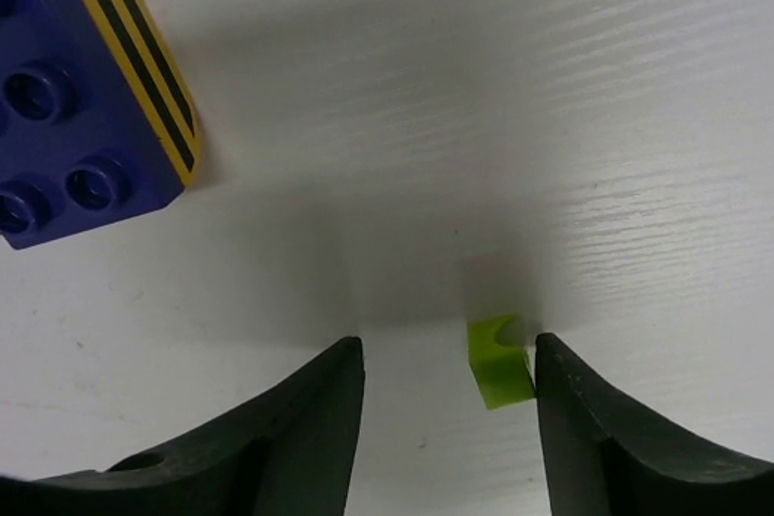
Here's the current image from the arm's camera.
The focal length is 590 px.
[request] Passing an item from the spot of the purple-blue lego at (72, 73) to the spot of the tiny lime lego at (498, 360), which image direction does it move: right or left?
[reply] Right
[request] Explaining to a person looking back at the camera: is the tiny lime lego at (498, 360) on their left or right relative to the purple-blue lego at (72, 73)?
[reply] Left
